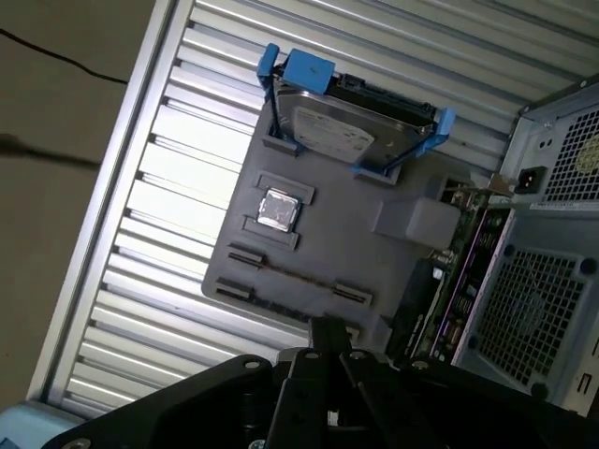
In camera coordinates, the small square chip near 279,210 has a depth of 35.2 centimetres.
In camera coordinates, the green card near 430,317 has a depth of 29.7 centimetres.
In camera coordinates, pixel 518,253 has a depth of 29.3 centimetres.
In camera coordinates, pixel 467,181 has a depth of 32.6 centimetres.
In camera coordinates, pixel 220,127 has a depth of 36.7 centimetres.
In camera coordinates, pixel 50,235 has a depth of 108.2 centimetres.
